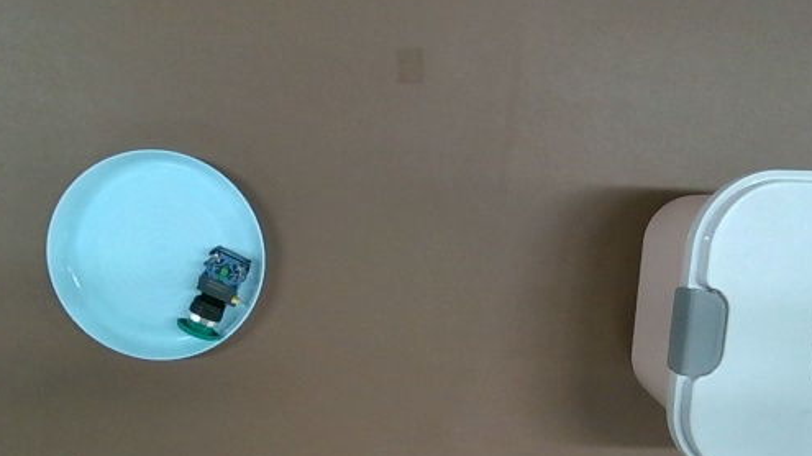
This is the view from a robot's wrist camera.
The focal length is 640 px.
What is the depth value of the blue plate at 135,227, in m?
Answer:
Roughly 0.560 m from the viewpoint.
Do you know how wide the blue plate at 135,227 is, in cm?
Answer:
Close to 18.4 cm.
